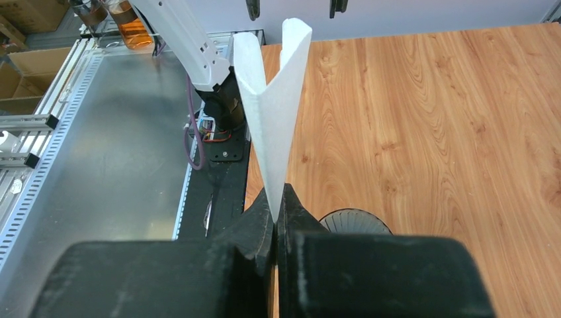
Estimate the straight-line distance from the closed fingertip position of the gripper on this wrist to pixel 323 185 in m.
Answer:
0.408

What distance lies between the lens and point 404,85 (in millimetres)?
633

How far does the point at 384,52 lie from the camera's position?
687 millimetres

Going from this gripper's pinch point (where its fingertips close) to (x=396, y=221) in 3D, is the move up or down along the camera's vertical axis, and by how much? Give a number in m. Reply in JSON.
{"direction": "down", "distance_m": 0.094}

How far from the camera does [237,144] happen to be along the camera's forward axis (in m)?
0.604

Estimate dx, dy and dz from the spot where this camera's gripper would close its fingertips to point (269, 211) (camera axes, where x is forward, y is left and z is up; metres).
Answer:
(-0.047, -0.003, -0.002)

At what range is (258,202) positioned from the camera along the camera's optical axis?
4.50 inches

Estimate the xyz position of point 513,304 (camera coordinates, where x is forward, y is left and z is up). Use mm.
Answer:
(415, -347, -217)

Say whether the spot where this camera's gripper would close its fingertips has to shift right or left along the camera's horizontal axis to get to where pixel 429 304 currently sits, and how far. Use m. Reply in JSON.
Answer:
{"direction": "right", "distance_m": 0.022}

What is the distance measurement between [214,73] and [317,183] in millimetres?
275

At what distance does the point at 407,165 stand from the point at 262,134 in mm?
517

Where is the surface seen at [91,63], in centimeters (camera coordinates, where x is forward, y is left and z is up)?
(81.5, 54.0, 27.1)

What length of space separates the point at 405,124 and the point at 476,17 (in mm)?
390

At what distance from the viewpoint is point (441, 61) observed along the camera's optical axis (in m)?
0.651

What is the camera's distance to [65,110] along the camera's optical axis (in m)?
0.734

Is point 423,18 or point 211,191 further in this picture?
point 423,18

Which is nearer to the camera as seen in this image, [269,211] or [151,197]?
[269,211]

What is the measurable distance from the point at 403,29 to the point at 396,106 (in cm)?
27.9

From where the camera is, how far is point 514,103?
1.885 ft

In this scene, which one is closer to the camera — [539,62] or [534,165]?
[534,165]

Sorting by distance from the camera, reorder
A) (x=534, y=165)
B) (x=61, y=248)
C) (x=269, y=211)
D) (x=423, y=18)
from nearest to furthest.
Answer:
(x=269, y=211) < (x=534, y=165) < (x=61, y=248) < (x=423, y=18)

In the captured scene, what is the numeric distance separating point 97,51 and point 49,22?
223.0 cm

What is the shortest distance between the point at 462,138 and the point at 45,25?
10.321 feet

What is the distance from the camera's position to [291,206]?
0.358 ft

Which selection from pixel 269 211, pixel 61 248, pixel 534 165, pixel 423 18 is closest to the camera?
pixel 269 211

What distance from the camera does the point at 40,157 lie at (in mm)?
671

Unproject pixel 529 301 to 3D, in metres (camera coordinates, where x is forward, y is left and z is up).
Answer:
(0.414, -0.370, -0.212)
